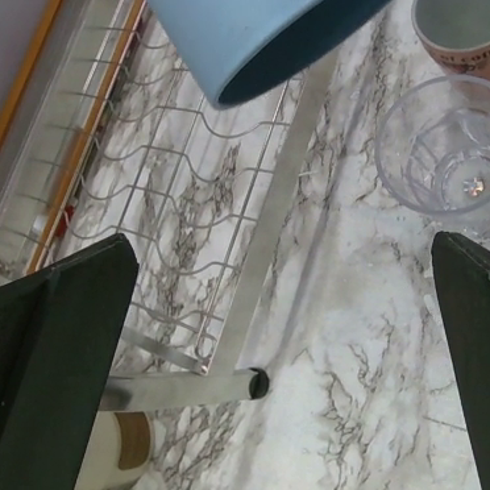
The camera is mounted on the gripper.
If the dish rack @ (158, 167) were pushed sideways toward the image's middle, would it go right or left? right
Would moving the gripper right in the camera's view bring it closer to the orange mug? yes
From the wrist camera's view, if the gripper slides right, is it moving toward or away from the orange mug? toward
